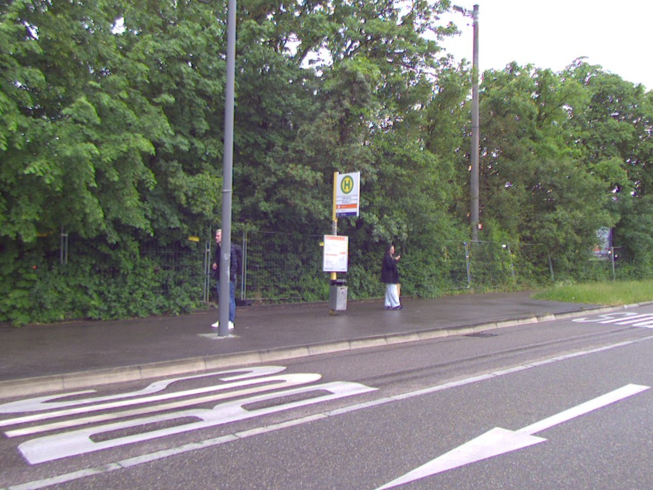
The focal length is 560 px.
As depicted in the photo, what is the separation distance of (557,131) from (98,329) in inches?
1057

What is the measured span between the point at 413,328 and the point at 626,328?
5.51m

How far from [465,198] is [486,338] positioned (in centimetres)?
1839

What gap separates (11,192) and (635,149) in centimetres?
3551

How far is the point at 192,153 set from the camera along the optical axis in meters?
14.3

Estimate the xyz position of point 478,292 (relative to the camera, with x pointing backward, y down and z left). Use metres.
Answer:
(-21.76, 1.74, -5.79)

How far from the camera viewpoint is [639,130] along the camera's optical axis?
35.4 metres

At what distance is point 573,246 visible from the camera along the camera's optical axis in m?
27.1

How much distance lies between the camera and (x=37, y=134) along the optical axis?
943 centimetres

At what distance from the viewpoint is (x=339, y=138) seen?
56.1ft

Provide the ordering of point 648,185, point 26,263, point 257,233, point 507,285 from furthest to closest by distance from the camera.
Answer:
1. point 648,185
2. point 507,285
3. point 257,233
4. point 26,263

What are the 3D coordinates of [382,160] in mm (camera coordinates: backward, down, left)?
(-17684, -2510, -1720)

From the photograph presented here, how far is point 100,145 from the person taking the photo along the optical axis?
10133mm

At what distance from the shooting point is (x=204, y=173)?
13.5 m

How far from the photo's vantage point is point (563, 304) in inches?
677

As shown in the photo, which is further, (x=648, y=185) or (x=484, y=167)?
(x=648, y=185)

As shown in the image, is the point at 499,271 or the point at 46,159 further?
the point at 499,271

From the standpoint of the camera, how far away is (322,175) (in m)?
16.7

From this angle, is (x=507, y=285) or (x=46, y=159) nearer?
(x=46, y=159)

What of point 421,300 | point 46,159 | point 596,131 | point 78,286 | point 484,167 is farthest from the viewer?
point 596,131

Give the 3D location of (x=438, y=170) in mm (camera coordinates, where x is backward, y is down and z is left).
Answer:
(-20364, -2557, -3969)

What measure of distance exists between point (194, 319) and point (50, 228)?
11.7 ft

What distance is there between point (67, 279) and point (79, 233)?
1348 millimetres
